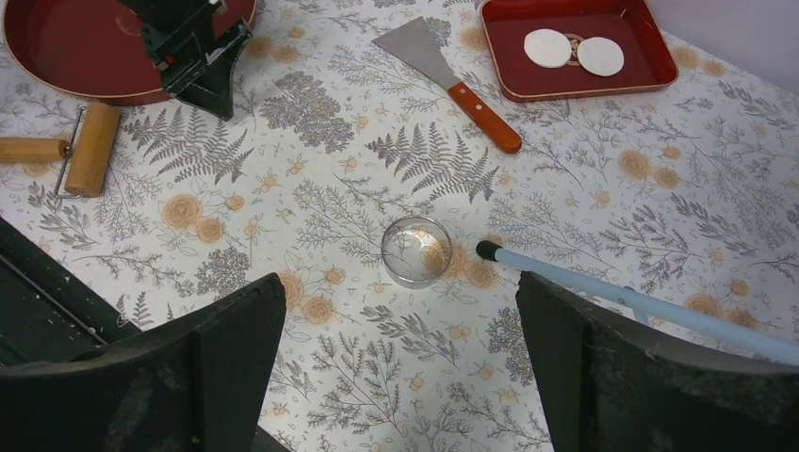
Given a maximum fingertip travel of 0.9 m, is the roller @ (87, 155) out of reach of the gripper? Answer in JSON. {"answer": false}
If we want the gripper farther from the orange handle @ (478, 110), do we nudge it right or left? Answer in JSON. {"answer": "left"}
